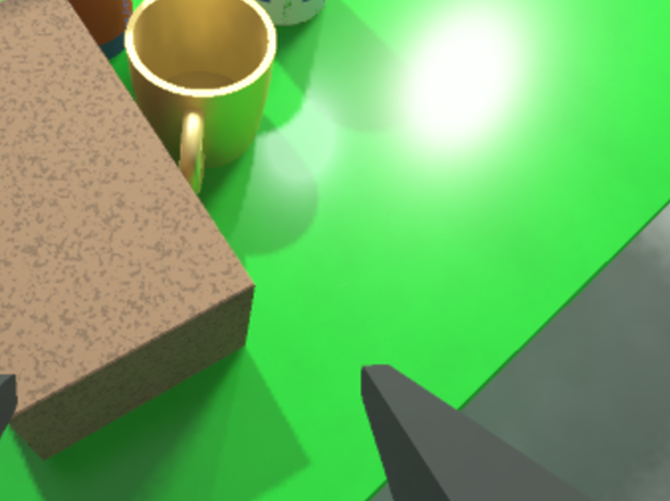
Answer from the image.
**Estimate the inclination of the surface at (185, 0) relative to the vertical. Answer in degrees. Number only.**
1

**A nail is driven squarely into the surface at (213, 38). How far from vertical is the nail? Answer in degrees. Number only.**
87

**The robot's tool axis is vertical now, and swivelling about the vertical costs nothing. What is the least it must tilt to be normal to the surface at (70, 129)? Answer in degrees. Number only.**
0

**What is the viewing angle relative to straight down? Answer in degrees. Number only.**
28

